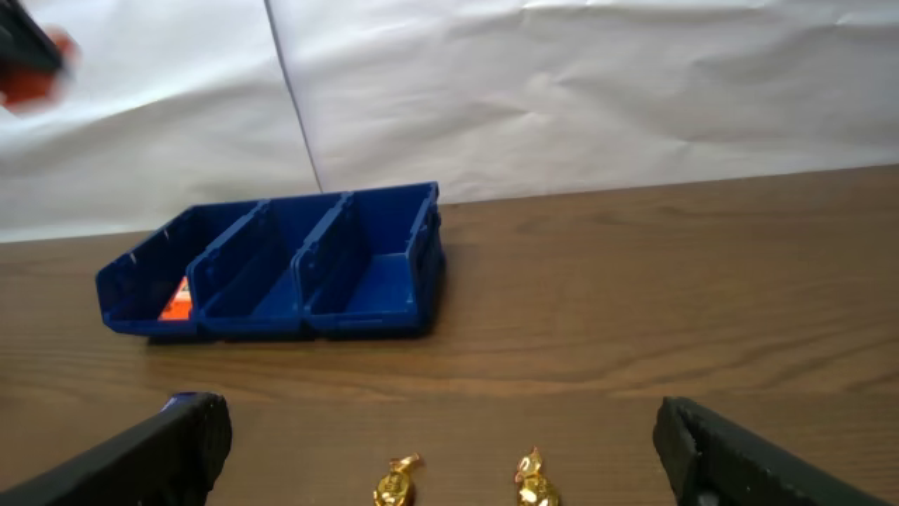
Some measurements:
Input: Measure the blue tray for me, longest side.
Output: 31.0 cm
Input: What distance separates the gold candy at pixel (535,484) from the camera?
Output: 25.6 cm
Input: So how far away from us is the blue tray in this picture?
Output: 39.3 cm
